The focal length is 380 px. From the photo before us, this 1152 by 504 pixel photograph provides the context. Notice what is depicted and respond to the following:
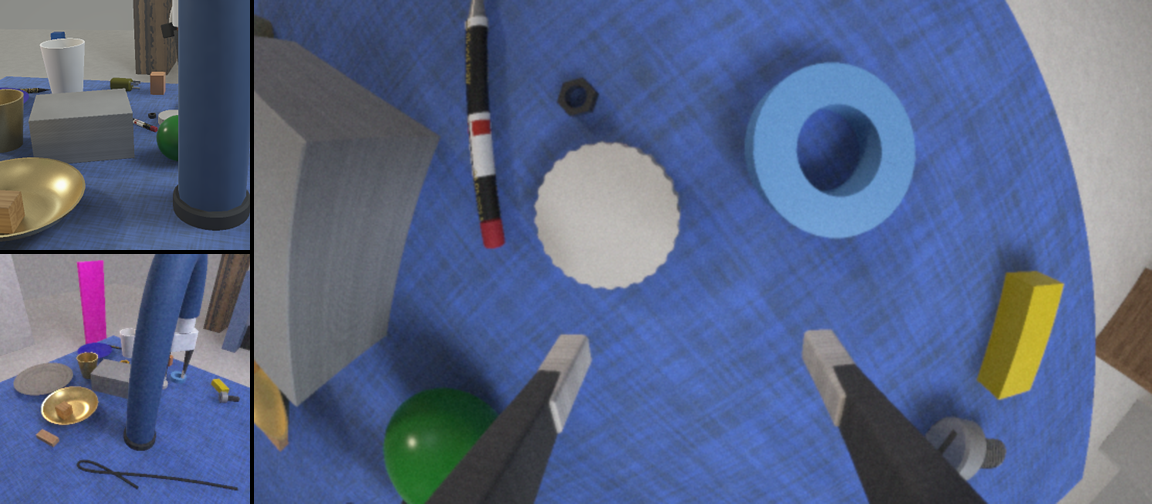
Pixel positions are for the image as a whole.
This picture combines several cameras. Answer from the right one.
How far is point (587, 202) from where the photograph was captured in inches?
5.01

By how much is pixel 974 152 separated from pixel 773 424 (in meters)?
0.16

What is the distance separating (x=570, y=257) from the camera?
0.13m

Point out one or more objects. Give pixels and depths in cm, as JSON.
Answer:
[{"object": "bolt", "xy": [965, 445], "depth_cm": 14.9}, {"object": "pen", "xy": [480, 127], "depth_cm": 12.3}, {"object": "cap", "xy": [608, 215], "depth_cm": 12.9}, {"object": "nut", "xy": [568, 93], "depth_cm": 12.7}, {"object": "box", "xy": [324, 214], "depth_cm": 8.0}, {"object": "block", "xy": [1019, 332], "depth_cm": 14.5}]

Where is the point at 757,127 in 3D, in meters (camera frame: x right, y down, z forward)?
(0.018, -0.040, 0.118)

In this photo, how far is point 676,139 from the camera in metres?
0.14

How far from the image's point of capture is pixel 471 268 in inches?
5.74

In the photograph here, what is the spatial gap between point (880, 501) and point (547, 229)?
0.13 metres

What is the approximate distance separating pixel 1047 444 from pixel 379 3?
0.54 m

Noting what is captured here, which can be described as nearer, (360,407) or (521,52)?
(521,52)

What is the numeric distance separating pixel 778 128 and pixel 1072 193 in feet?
0.63

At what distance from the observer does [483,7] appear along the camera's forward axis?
0.371 ft

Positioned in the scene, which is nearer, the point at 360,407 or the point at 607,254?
the point at 607,254

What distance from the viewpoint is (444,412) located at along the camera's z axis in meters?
0.12

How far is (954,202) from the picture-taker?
0.15 m

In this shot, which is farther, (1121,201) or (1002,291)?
(1121,201)

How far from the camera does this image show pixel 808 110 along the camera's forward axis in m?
0.12

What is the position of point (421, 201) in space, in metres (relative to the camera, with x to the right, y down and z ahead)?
(-0.124, -0.022, 0.137)
